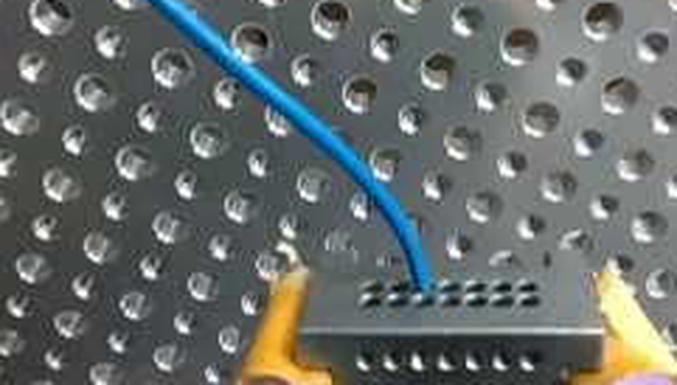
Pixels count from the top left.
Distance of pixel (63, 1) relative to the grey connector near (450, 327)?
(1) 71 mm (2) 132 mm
2
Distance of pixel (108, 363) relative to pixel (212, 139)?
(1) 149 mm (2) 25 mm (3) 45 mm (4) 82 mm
4
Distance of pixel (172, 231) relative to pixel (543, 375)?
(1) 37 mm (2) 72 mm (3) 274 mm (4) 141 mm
4
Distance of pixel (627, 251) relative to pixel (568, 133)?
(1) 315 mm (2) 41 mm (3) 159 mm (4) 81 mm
2
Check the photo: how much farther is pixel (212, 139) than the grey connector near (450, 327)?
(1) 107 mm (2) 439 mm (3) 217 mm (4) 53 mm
1
